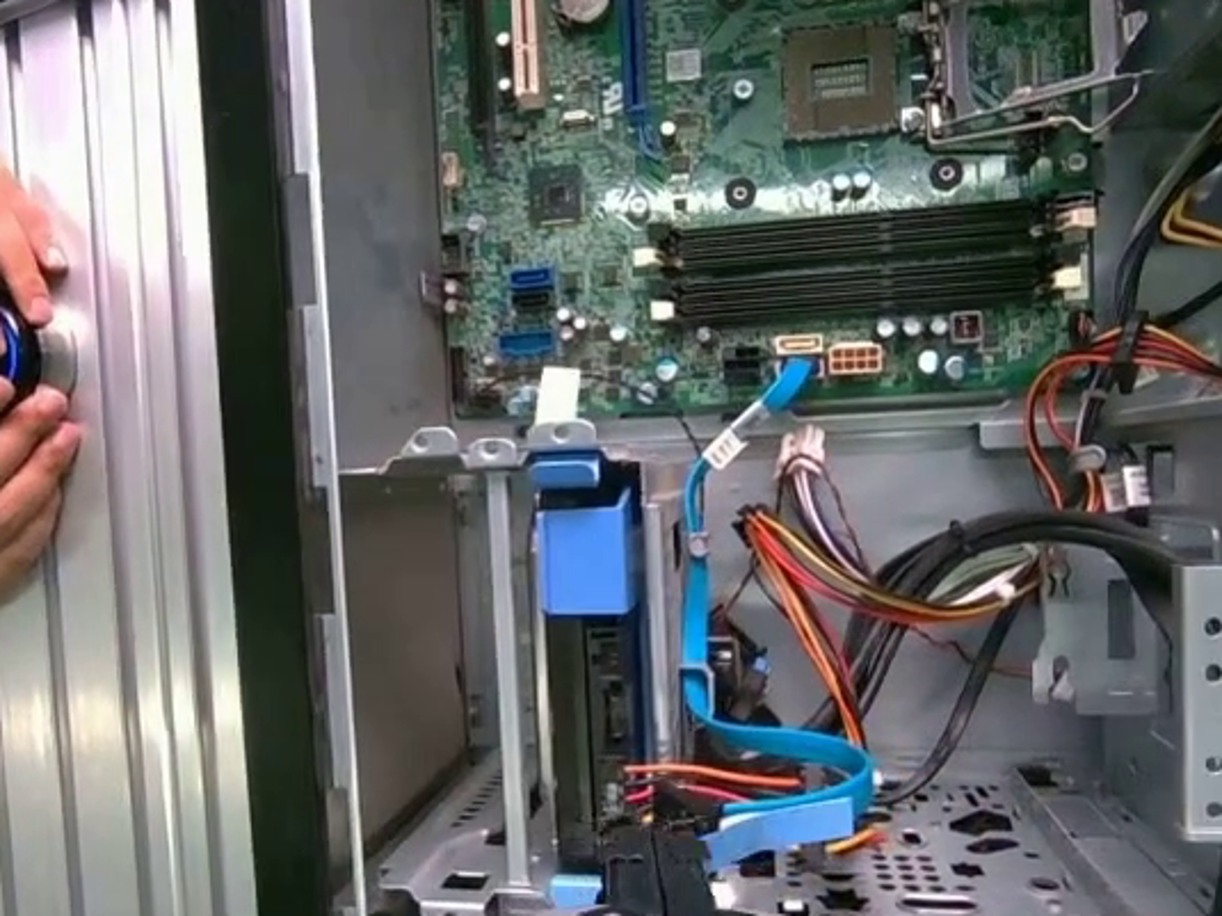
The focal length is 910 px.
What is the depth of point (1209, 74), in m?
0.287
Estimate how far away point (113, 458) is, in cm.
43.3
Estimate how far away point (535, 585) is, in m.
0.237
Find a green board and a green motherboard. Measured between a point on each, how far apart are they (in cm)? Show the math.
Green board: pixel (551, 193), depth ≈ 36.4 cm
Green motherboard: pixel (704, 193), depth ≈ 35.4 cm
Gap across the image ≈ 6.1 cm
Depth gap = 36.4 - 35.4 = 1.0 cm
Straight-line distance = √(gap across the image² + depth gap²) = √(6.1² + 1.0²) = 6.2 cm
